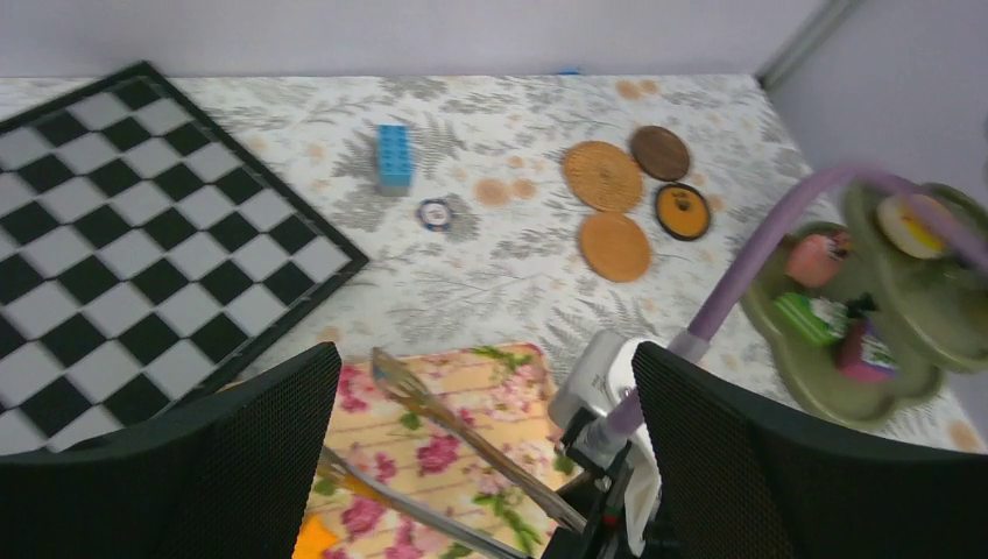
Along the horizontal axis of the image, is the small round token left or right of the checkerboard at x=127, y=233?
right
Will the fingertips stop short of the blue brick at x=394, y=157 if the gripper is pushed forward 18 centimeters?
yes
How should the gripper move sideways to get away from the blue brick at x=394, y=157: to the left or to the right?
right
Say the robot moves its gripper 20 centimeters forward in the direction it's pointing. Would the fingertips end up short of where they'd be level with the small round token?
yes
